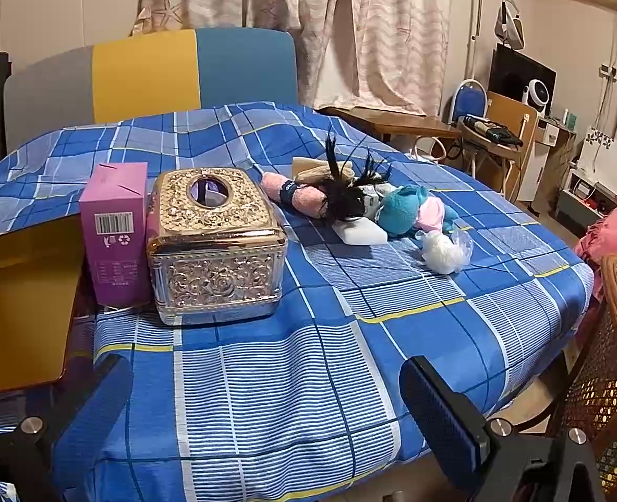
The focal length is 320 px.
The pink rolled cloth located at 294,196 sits 20 in from the camera.
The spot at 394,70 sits 53 in from the camera.
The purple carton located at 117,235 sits 10 in from the camera.
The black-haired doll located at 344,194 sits 17 in from the camera.
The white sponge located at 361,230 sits 16 in from the camera.
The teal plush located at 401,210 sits 18 in from the camera.
